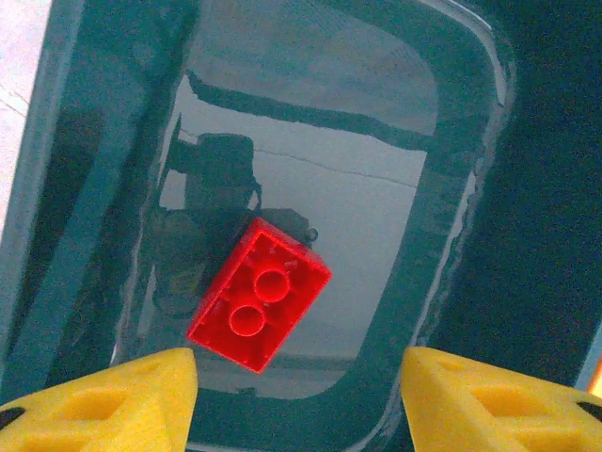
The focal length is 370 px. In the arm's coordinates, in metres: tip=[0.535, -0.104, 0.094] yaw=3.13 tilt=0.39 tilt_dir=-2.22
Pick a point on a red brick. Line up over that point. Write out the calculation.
Red brick: pixel (258, 294)
Where the gripper would land: (269, 309)
Error right in the image ≈ -0.004 m
Error up in the image ≈ 0.007 m
Image right, in the arm's axes = (cos(yaw), sin(yaw)) = (cos(3.13), sin(3.13)) = (-1.000, 0.012)
Image up, in the arm's axes = (-sin(yaw), cos(yaw)) = (-0.012, -1.000)
Move = error right · image right + error up · image up = -0.004 · (-1.000, 0.012) + 0.007 · (-0.012, -1.000) = (0.004, -0.007) m
New position = tip + move = (0.535, -0.104) + (0.004, -0.007) = (0.539, -0.111) m
Length of the move = √(0.004² + (-0.007)²) = 0.008 m
Lined up to begin with (within 0.02 m)? 0.008 < 0.02, so yes
